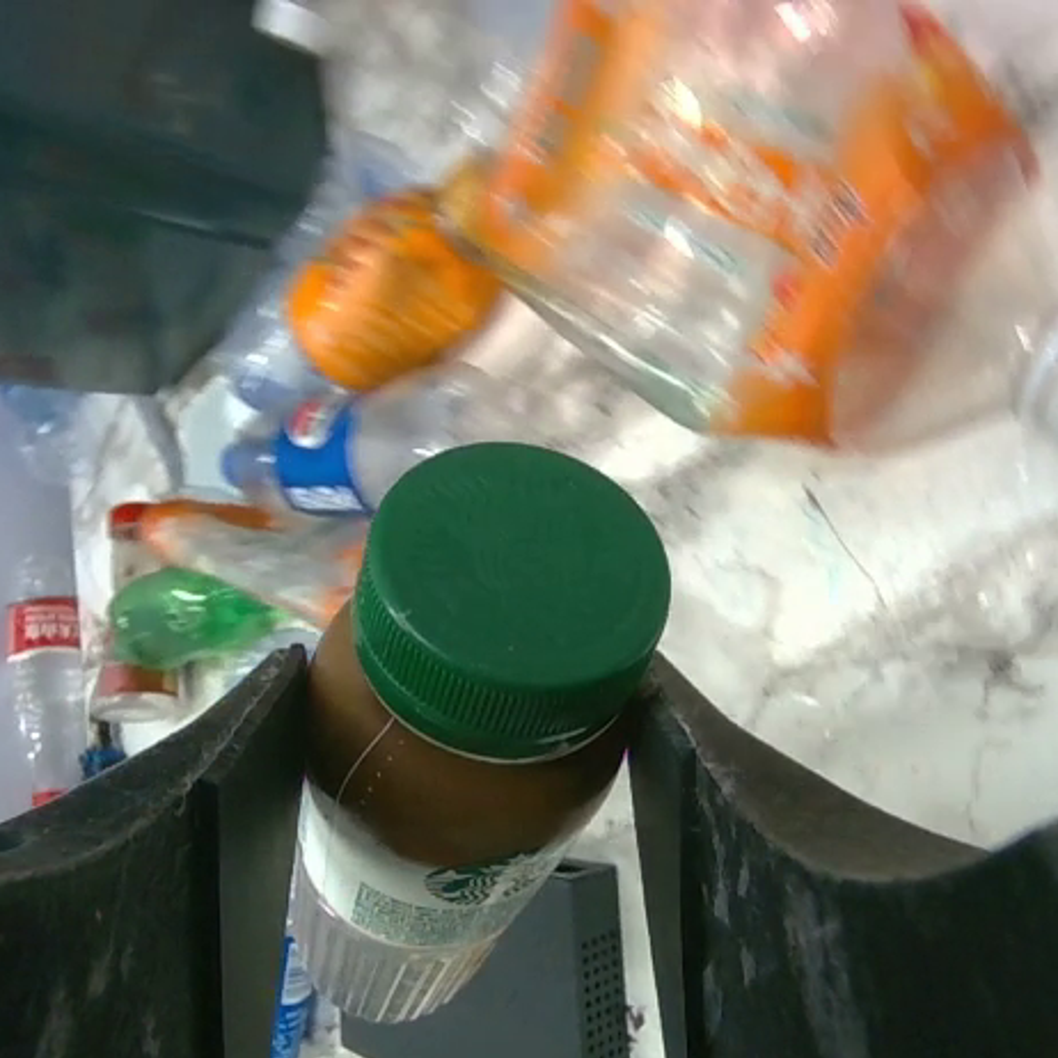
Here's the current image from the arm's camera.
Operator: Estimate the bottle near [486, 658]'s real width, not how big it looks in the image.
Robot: 4.7 cm
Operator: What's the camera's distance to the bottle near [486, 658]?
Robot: 10.4 cm
